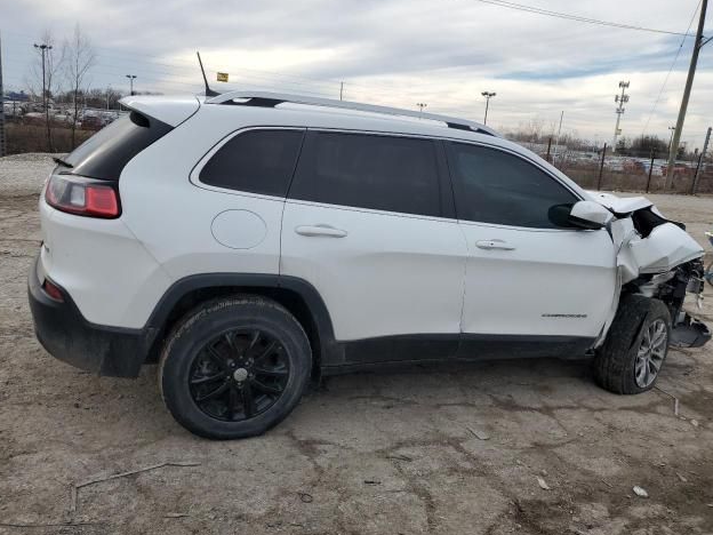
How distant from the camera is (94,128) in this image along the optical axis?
80.0ft

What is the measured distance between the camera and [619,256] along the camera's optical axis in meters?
4.08

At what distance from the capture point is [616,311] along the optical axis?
4.26 metres

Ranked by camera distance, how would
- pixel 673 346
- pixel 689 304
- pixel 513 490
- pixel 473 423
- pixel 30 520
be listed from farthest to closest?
1. pixel 689 304
2. pixel 673 346
3. pixel 473 423
4. pixel 513 490
5. pixel 30 520

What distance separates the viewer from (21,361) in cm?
401

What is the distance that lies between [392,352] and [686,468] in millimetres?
1769

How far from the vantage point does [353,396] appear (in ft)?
13.0

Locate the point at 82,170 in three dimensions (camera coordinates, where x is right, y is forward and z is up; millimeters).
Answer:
(-1376, 3036, 486)

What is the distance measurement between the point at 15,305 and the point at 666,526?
4.89m

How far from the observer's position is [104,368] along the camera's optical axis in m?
3.05

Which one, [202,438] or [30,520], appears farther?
[202,438]

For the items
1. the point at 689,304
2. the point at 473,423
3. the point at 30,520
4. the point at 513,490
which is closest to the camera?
the point at 30,520

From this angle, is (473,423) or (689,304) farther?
(689,304)

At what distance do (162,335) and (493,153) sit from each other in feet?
7.35

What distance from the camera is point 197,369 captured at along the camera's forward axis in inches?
122

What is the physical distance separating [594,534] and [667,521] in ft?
1.43

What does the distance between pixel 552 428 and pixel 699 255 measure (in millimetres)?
1931

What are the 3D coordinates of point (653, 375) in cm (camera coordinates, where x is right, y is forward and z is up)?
(217, 443, -79)

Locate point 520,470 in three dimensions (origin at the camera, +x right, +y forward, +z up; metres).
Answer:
(0.88, 3.23, -1.08)

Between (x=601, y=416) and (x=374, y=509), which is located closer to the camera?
(x=374, y=509)

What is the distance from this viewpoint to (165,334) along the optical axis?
3.20m

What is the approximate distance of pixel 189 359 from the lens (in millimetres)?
3050

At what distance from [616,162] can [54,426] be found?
96.5 feet
